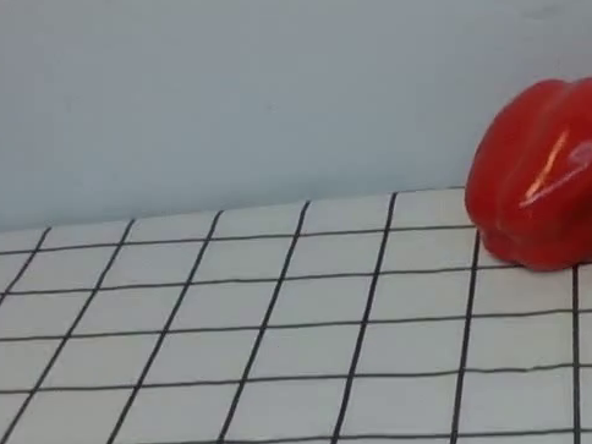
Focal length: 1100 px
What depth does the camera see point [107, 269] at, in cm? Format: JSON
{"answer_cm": 58.8}
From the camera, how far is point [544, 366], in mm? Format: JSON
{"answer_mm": 444}
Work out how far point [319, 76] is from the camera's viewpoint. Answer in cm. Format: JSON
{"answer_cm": 58.1}
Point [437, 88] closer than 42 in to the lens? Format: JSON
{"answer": true}
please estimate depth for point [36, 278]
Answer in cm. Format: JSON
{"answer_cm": 59.5}
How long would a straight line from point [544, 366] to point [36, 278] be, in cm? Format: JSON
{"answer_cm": 28.1}
